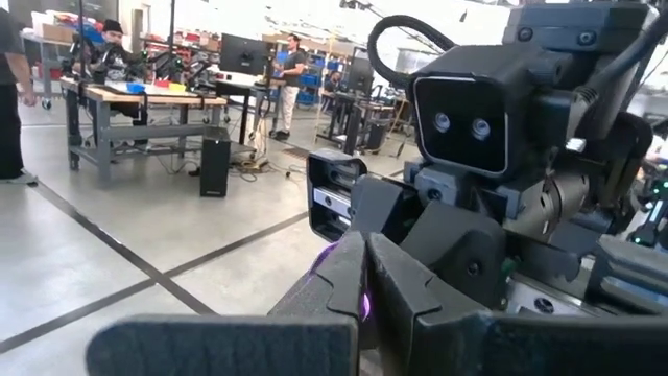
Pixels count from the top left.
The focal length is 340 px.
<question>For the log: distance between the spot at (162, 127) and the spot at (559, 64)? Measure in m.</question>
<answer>Roughly 3.64 metres</answer>
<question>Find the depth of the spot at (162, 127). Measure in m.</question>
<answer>Roughly 3.25 metres</answer>
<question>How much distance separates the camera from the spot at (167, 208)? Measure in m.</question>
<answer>Roughly 2.91 metres</answer>
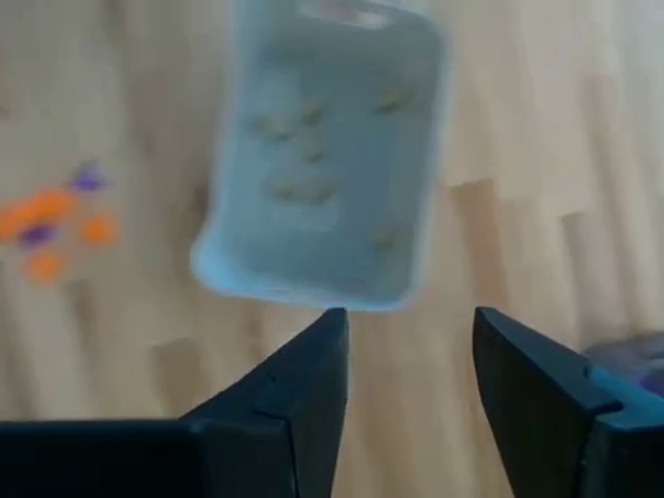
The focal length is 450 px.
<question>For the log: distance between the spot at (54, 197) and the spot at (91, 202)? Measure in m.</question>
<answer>Roughly 0.03 metres</answer>
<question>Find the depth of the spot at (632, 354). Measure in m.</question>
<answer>Roughly 0.34 metres</answer>
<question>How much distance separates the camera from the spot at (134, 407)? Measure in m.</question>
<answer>Roughly 0.37 metres</answer>
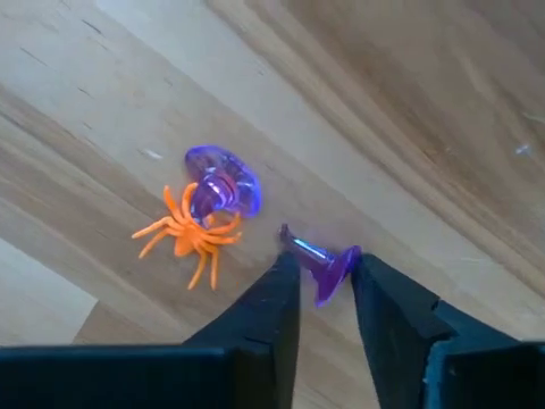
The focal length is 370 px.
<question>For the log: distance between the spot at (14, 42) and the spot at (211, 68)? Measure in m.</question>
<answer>Roughly 0.05 metres</answer>
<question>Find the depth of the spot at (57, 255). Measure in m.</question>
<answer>Roughly 0.13 metres</answer>
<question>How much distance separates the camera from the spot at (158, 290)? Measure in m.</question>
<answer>Roughly 0.13 metres</answer>
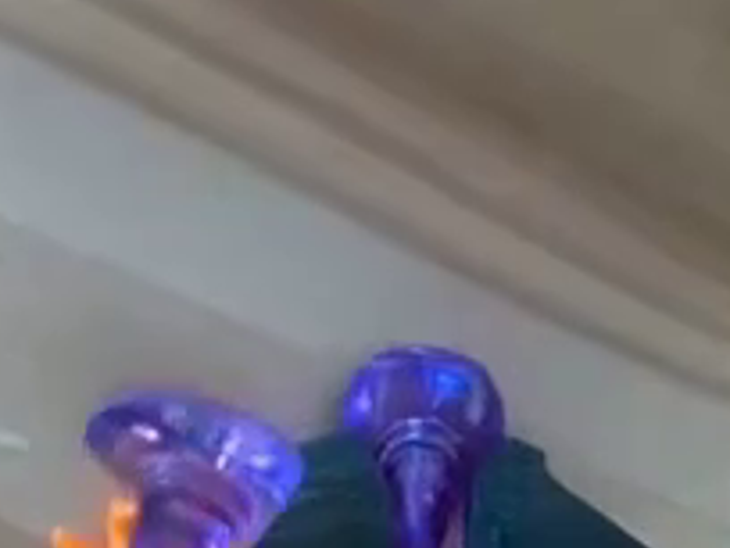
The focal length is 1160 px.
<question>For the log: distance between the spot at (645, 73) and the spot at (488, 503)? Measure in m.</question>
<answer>Roughly 0.04 metres</answer>
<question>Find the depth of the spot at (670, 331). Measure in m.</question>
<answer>Roughly 0.09 metres</answer>
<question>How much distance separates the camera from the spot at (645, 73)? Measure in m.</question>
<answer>Roughly 0.08 metres</answer>
